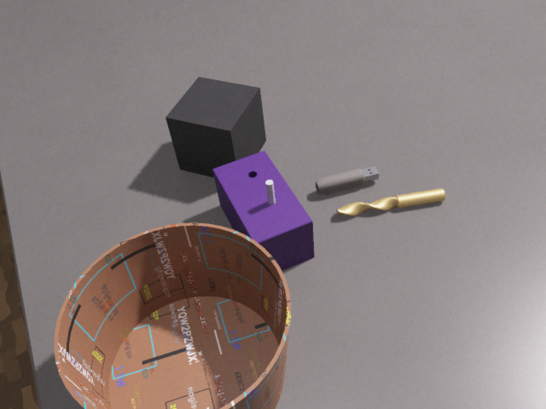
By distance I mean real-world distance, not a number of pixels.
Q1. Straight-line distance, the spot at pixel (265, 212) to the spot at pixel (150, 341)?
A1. 10.5 cm

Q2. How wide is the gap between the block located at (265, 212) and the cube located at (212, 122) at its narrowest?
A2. 1.4 cm

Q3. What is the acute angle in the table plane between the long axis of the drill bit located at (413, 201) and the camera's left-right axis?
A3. 8°

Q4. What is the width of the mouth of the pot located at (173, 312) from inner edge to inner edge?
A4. 11.3 cm

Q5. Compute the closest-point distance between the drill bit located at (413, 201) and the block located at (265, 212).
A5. 3.0 cm

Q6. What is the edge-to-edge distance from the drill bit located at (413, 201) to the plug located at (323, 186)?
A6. 1.6 cm

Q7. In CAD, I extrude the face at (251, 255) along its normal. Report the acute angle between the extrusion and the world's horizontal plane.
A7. 6°

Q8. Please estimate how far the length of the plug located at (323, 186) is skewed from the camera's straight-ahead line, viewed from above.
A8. 80°

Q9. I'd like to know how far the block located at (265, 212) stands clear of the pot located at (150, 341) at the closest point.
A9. 1.7 cm

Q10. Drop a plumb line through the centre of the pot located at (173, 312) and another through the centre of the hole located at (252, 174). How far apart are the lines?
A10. 12.8 cm

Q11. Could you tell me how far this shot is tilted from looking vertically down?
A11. 43°

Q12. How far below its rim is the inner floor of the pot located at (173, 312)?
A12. 6.1 cm

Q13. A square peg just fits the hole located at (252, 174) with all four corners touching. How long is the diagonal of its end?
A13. 0.6 cm

